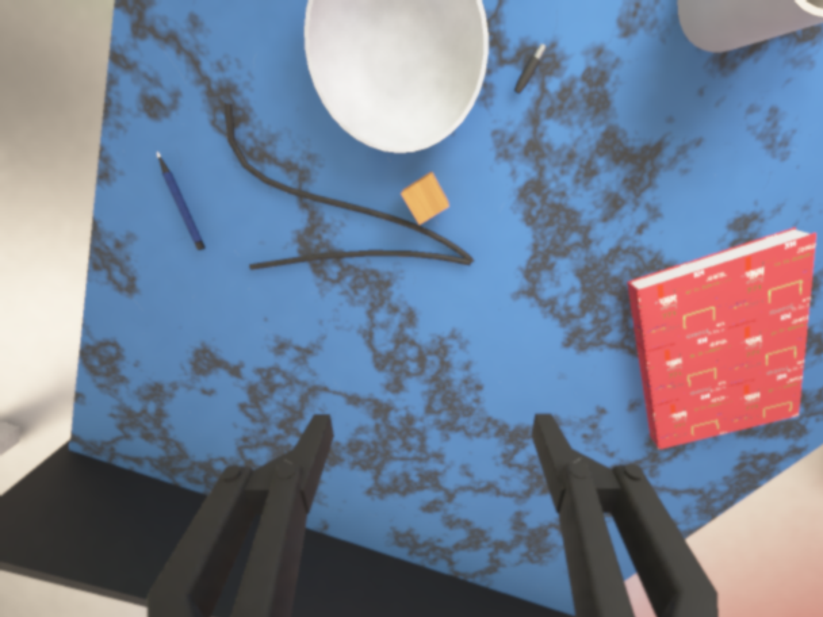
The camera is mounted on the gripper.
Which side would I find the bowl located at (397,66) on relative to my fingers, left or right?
The answer is left.
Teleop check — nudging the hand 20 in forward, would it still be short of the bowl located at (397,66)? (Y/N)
N
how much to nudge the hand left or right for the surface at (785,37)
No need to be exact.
About 29 cm right, I think.
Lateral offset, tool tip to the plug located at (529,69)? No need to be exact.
Something like 8 cm right.
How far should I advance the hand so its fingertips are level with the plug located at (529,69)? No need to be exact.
About 28 cm, forward only.
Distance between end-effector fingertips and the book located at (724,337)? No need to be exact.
My estimate: 43 cm.
